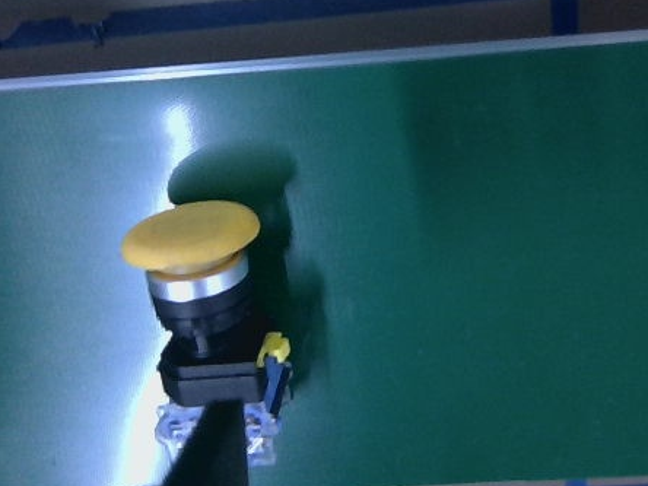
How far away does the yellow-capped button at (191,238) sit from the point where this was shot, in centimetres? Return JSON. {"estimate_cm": 19.1}
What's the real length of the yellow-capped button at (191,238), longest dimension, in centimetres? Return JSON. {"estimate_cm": 3.8}
